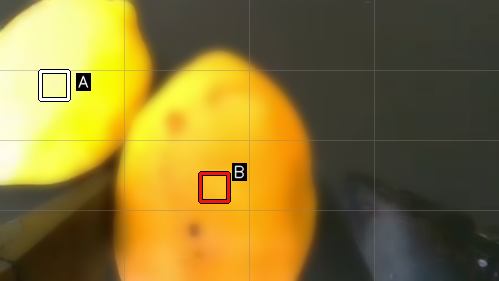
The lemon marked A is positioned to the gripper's left.
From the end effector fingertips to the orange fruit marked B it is 2.7cm.
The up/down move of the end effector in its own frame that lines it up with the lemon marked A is 3.0cm up.
